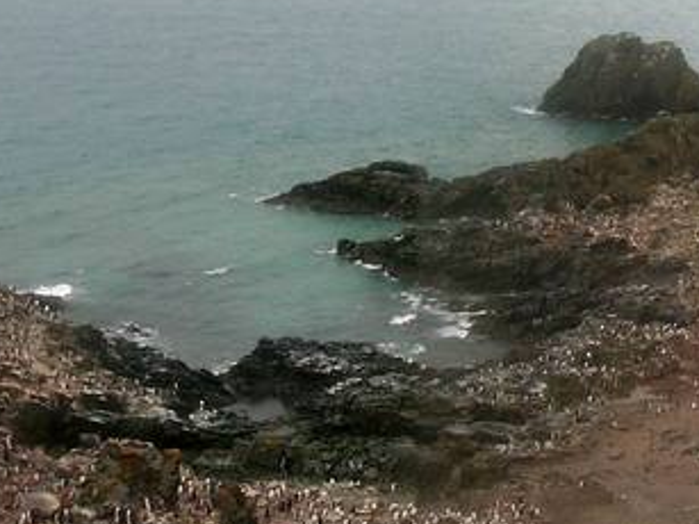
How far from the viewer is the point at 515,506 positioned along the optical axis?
35.7m

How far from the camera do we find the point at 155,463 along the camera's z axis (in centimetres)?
3089

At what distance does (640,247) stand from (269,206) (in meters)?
22.8

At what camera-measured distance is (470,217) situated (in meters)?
70.0

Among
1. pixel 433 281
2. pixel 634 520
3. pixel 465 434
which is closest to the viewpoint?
pixel 634 520

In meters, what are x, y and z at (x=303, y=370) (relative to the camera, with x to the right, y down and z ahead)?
(-1.63, 3.95, 50.91)

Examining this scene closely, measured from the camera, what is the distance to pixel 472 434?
41.4m

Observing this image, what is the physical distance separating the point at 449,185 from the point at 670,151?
1211 cm

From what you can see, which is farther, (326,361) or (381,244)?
(381,244)

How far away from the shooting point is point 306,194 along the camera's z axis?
7652cm

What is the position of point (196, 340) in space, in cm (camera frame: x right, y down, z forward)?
(-609, 316, 5655)

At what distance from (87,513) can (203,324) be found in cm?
2881

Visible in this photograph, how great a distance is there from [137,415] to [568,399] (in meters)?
13.8

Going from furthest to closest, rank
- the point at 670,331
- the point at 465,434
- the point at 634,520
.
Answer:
the point at 670,331 > the point at 465,434 > the point at 634,520

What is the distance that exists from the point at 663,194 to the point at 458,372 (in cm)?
1977

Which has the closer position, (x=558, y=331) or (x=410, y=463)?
(x=410, y=463)

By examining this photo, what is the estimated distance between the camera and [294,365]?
5135cm

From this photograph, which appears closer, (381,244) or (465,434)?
(465,434)

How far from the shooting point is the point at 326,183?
77.1 meters

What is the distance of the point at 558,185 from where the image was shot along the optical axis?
68285 millimetres

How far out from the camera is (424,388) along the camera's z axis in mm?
48108

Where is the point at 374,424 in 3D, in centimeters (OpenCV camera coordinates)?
(79, 503, 4287)

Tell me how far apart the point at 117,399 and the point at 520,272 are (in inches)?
844
